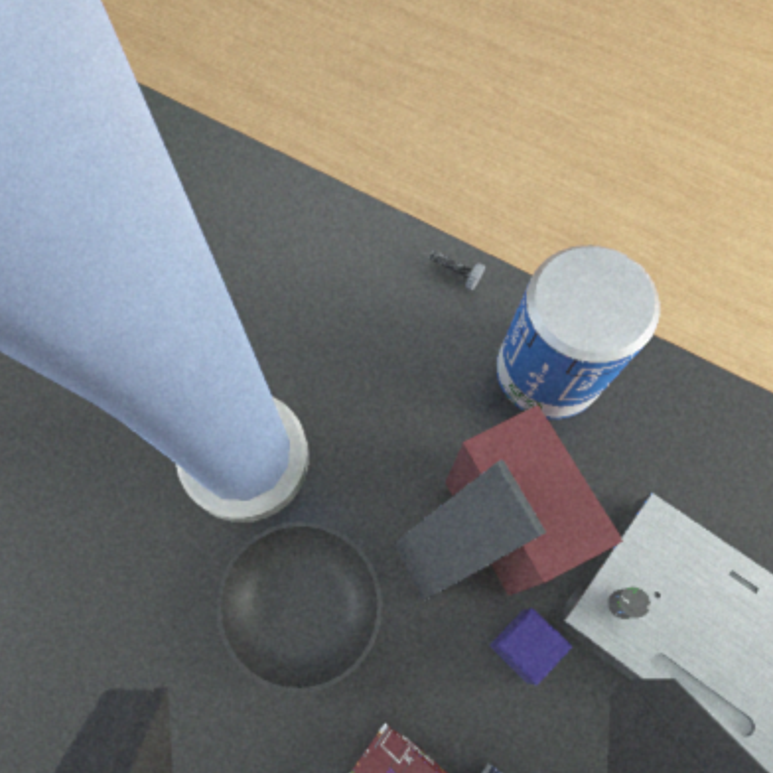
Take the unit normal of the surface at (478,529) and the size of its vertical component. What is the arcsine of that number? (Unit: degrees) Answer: 25 degrees
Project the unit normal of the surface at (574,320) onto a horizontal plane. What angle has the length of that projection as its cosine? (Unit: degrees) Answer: 90 degrees
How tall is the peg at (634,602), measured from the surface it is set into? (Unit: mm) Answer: 21 mm
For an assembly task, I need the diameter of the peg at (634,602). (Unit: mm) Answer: 17 mm
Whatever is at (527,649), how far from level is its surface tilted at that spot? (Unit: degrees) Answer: 0 degrees
